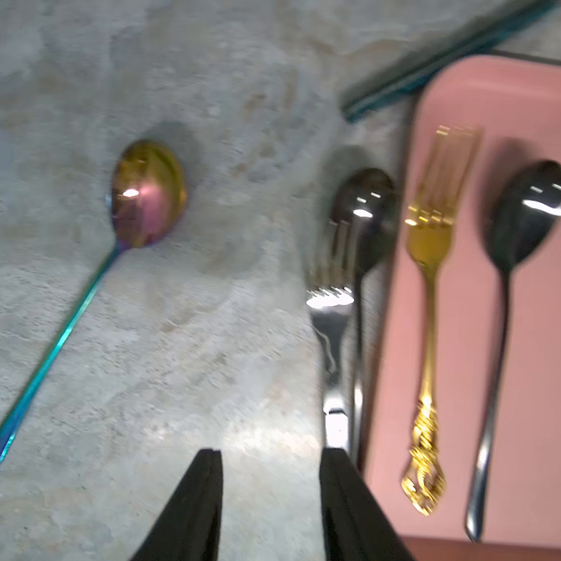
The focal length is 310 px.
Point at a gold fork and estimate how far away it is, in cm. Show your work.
Location: (430, 211)
Edges: (410, 499), (448, 127)
Size in the image = √((448 - 410)² + (499 - 127)²) = 374 px
True size ≈ 20.7 cm
Distance from the camera = focal length × true size / size in the image = 310 × 20.7 / 374 = 17.2 cm
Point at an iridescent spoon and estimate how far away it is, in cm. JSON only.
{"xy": [147, 183], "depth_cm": 15.0}
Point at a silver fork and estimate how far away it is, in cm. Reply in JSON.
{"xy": [330, 295], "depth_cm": 18.1}
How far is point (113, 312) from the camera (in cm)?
17.8
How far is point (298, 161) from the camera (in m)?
0.173
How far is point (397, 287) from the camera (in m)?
0.181
